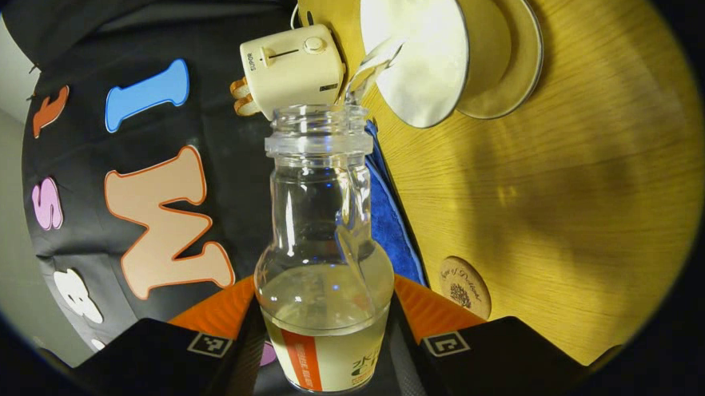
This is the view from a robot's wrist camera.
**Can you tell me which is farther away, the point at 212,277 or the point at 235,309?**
the point at 212,277

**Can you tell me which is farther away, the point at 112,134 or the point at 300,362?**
the point at 112,134

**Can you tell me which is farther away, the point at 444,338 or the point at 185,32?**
the point at 185,32

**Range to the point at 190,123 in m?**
approximately 0.456 m

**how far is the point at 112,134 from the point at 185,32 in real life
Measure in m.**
approximately 0.353 m

